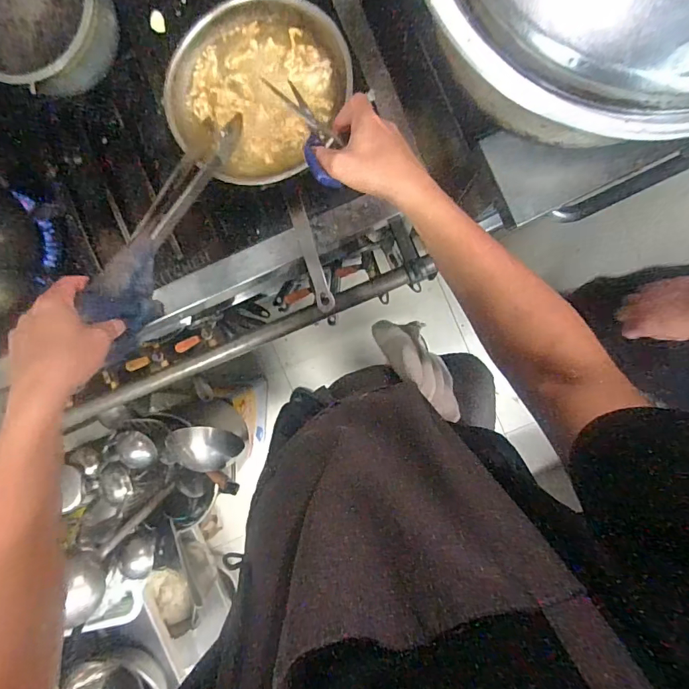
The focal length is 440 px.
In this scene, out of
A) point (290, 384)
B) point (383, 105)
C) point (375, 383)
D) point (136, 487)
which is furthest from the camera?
point (290, 384)

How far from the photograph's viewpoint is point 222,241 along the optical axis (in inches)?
27.97

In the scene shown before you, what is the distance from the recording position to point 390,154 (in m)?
0.444

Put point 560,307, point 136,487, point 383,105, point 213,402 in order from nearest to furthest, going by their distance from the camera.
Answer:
point 560,307, point 383,105, point 136,487, point 213,402

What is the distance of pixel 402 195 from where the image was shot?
1.439ft

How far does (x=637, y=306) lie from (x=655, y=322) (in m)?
0.042

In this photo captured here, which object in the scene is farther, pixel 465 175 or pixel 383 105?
pixel 383 105

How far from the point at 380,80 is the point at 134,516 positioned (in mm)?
944

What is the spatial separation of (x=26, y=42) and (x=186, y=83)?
30.4 centimetres

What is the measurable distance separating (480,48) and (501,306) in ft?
0.740

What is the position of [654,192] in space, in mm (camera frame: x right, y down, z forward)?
(1157, -569, 1641)

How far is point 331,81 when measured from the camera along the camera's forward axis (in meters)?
0.635

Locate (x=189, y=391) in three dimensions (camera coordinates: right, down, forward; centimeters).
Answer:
(-42.5, 12.8, 121.3)

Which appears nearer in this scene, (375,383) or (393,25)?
(375,383)

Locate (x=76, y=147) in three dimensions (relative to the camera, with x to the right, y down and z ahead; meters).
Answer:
(-0.454, -0.335, 0.741)

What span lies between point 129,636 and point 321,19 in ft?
4.780

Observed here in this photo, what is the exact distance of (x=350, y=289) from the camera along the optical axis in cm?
77.6

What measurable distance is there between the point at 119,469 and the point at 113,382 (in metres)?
0.208

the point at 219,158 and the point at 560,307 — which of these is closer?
the point at 560,307

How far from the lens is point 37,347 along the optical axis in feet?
1.329

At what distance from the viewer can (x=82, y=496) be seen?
0.943 m

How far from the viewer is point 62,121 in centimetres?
72.4

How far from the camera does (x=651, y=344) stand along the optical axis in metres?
0.686
